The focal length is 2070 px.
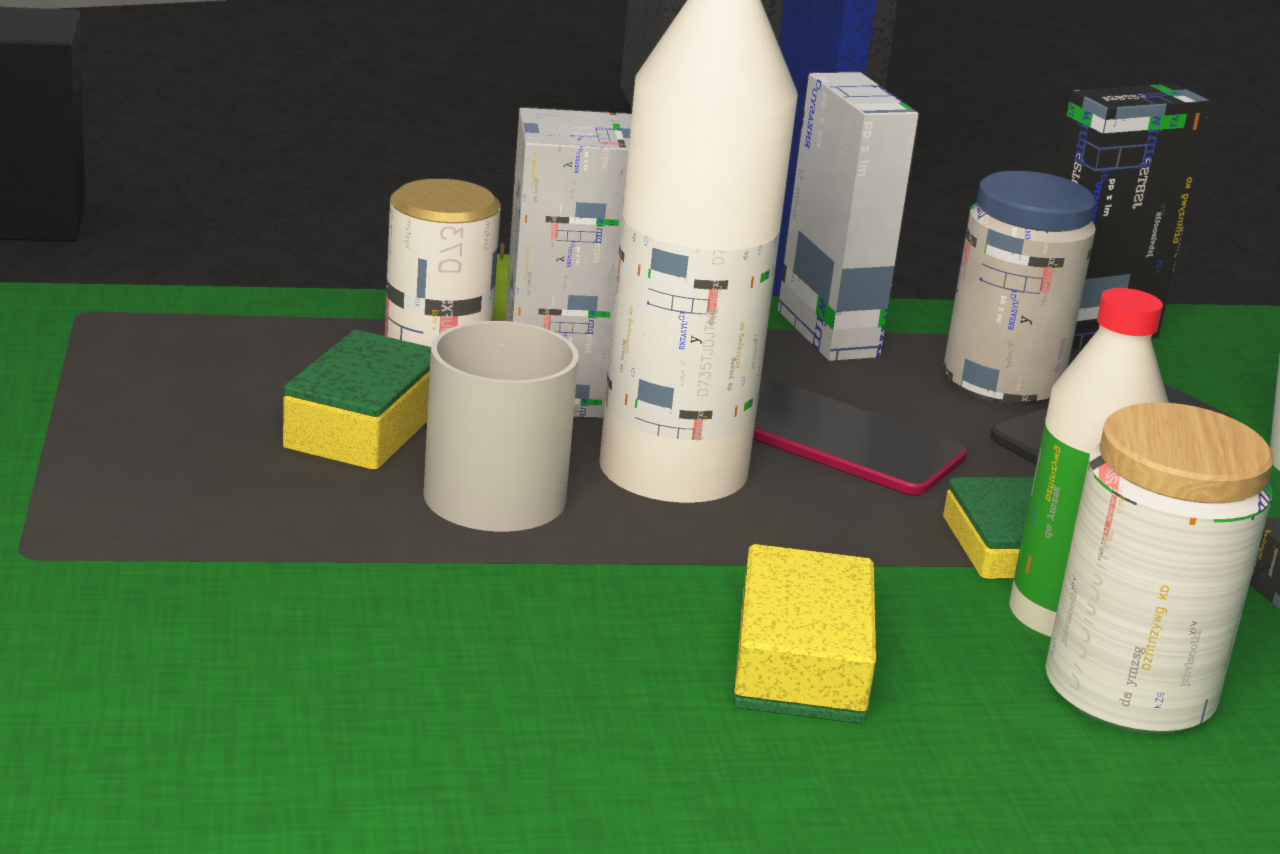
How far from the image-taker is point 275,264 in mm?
3271

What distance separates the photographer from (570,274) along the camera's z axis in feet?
4.010

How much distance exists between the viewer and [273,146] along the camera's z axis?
3.762m

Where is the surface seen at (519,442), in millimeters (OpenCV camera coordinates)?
(-65, 8, 1109)

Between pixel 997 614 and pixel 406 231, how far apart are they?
0.412m

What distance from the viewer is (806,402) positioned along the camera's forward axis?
1.296 meters

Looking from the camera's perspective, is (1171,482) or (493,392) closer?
(1171,482)

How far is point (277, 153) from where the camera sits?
3.731 meters

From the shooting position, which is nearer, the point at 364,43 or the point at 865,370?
the point at 865,370

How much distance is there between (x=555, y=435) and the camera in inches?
44.14

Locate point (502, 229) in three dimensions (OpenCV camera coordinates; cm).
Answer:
(-23.2, -33.4, 349.7)

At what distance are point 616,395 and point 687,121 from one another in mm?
173

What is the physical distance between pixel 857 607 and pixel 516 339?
26.6 cm

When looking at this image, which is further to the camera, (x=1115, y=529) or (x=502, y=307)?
(x=502, y=307)

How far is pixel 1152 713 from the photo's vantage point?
100.0 centimetres

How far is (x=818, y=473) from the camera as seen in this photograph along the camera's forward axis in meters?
1.228

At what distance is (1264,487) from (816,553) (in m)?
0.227

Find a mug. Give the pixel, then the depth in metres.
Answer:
[499,425], 1.102 metres
